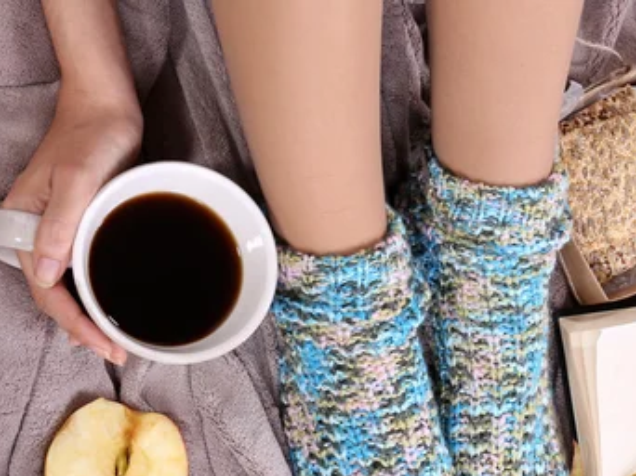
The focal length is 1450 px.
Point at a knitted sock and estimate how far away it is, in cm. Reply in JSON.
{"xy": [495, 348], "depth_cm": 87.0}
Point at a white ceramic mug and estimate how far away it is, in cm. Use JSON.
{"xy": [162, 181], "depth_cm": 78.2}
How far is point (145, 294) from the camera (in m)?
0.794
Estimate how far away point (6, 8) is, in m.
0.854
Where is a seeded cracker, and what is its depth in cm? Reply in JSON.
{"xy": [627, 188], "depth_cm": 90.8}
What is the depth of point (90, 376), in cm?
86.9
